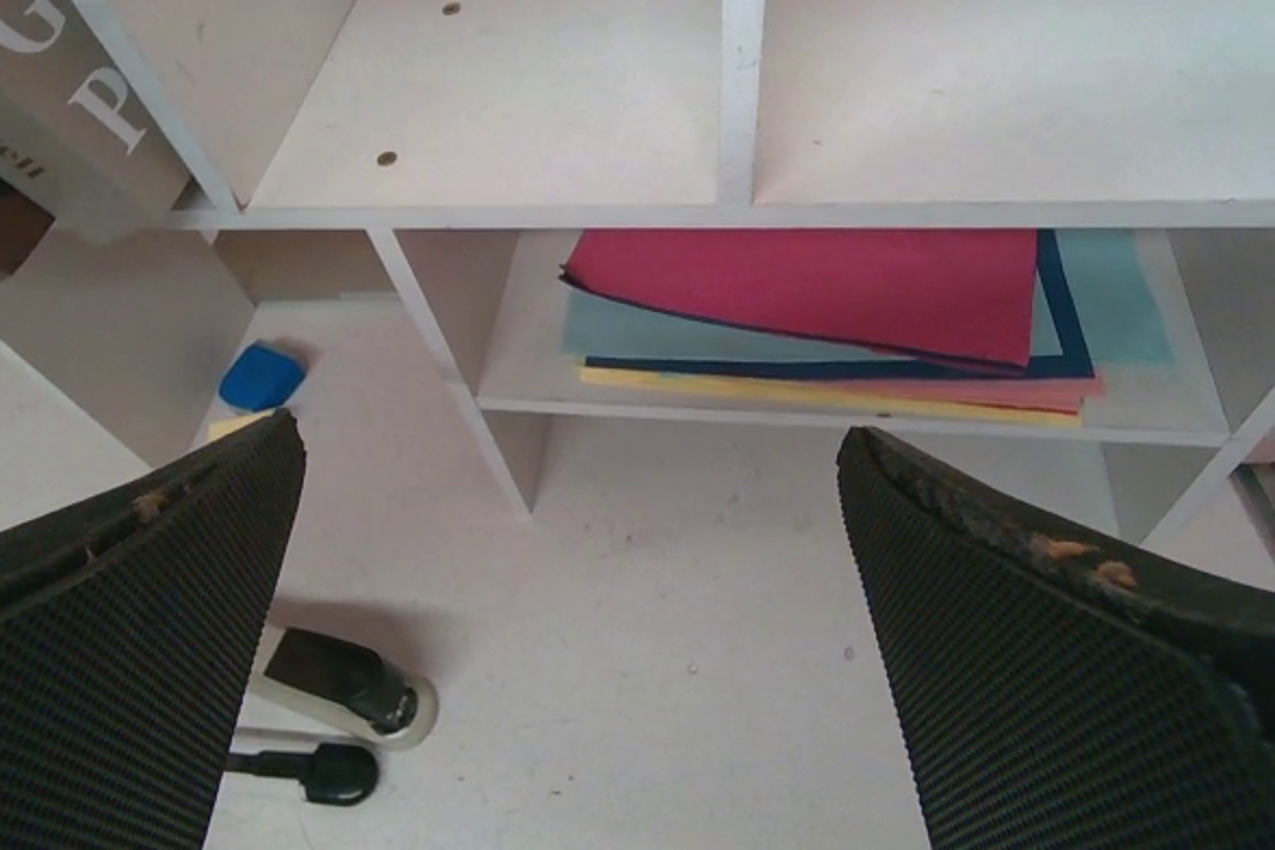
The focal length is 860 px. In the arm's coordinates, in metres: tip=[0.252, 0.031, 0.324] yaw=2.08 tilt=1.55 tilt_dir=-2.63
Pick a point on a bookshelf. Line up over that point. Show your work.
Bookshelf: at (1074, 79)
Where the gripper would land: (698, 802)
Offset right in the picture ≈ 0.154 m
Offset up in the picture ≈ 0.164 m
Picture right, in the arm's axes = (cos(yaw), sin(yaw)) = (cos(2.08), sin(2.08)) = (-0.487, 0.873)
Picture up, in the arm's axes = (-sin(yaw), cos(yaw)) = (-0.873, -0.487)
Move = offset right × picture right + offset up × picture up = 0.154 × (-0.487, 0.873) + 0.164 × (-0.873, -0.487) = (-0.218, 0.055) m
Target = tip + move = (0.252, 0.031) + (-0.218, 0.055) = (0.034, 0.086) m
Distance to move = √((-0.218)² + 0.055²) = 0.225 m
Lined up before the move (within 0.02 m)? 0.225 ≥ 0.02, so no
